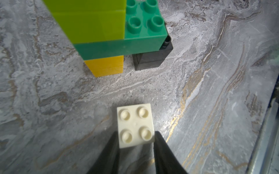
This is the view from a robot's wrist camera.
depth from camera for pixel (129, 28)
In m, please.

0.06 m

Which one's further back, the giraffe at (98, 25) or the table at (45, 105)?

The table

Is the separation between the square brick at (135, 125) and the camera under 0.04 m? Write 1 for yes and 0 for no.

0

